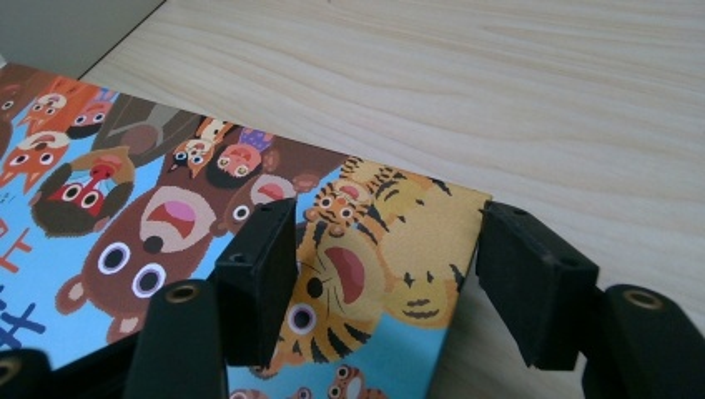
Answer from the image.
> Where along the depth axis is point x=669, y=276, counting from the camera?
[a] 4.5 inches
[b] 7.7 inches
[a] 4.5 inches
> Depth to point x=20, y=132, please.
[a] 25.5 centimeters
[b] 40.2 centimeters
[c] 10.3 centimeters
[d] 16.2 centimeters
[d] 16.2 centimeters
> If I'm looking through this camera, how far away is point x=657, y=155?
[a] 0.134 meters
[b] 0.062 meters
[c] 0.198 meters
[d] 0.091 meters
[a] 0.134 meters
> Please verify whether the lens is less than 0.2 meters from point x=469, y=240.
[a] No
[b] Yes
[b] Yes
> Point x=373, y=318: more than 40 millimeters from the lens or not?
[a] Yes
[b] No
[a] Yes
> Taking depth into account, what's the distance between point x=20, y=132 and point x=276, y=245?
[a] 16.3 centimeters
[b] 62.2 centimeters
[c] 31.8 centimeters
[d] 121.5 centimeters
[a] 16.3 centimeters
